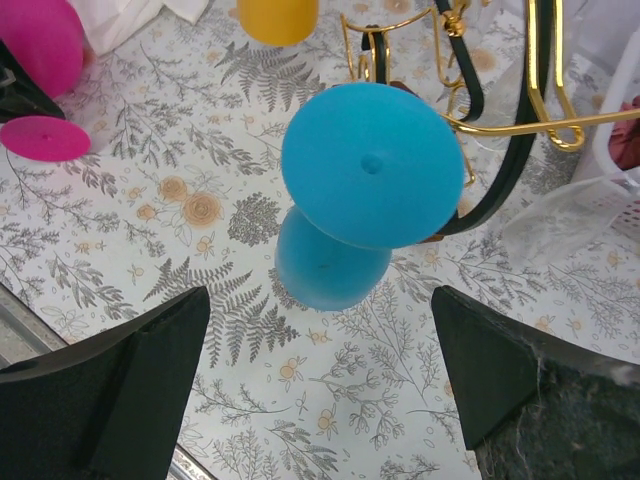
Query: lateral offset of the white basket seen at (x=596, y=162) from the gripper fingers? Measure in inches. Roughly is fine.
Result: 10 in right
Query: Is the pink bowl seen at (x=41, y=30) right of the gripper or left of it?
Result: left
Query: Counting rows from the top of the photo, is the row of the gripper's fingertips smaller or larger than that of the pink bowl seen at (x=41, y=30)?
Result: larger
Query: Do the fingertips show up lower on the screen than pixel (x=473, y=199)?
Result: yes
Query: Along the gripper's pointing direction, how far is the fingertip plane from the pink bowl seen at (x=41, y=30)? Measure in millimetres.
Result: 329 mm
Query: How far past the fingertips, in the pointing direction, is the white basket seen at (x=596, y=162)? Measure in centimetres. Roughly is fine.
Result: 22 cm
